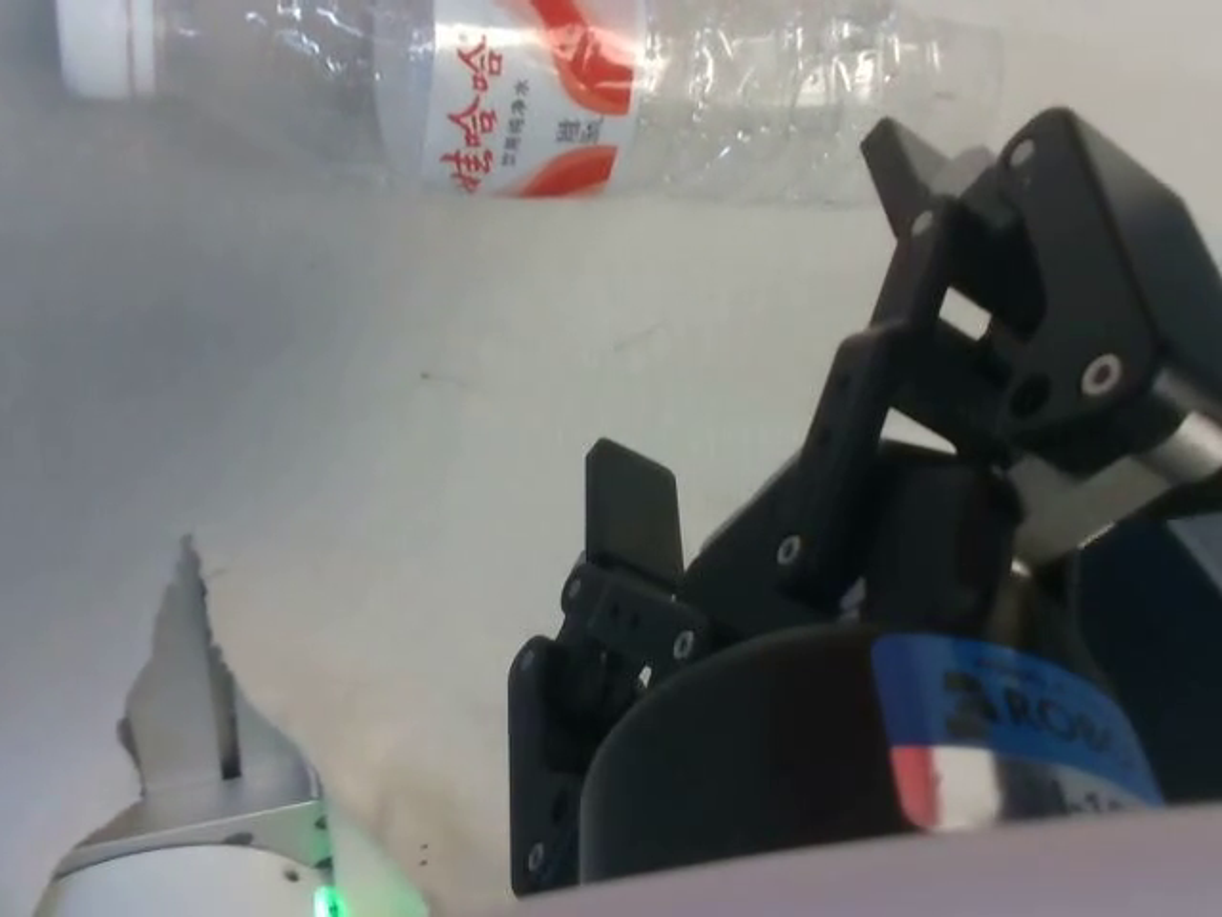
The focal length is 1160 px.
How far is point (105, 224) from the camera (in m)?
0.32
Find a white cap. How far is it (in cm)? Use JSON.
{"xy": [107, 37], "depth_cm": 23.7}
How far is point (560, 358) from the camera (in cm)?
40.0
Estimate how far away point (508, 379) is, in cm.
40.0
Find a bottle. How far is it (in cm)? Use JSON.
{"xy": [715, 100], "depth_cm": 27.4}
